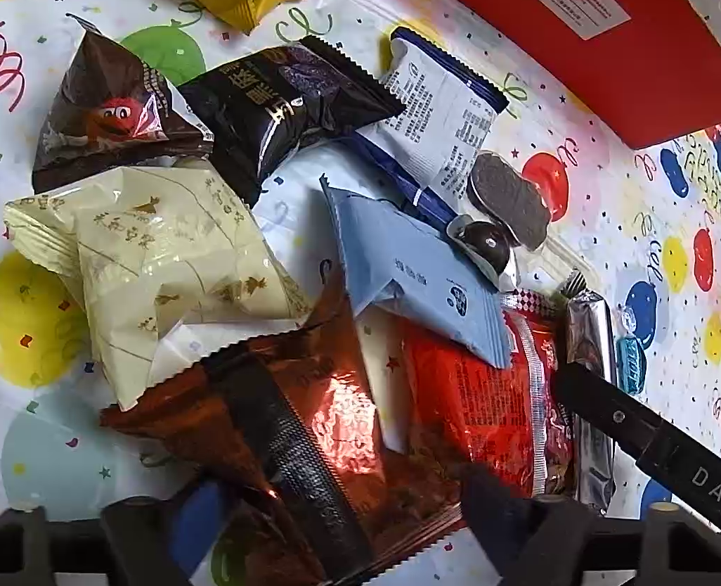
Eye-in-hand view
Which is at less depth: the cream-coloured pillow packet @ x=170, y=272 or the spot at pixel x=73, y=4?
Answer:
the cream-coloured pillow packet @ x=170, y=272
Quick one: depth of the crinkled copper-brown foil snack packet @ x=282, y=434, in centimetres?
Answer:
13.5 centimeters
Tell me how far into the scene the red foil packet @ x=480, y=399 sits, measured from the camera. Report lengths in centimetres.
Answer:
19.1 centimeters
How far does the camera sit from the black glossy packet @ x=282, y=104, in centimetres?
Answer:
16.8 centimeters
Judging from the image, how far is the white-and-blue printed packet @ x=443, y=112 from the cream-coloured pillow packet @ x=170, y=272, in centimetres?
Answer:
14.5 centimeters
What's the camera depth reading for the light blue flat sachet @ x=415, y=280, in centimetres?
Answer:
18.1 centimeters
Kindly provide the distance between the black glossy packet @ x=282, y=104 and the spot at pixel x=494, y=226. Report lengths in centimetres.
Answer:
10.7 centimeters
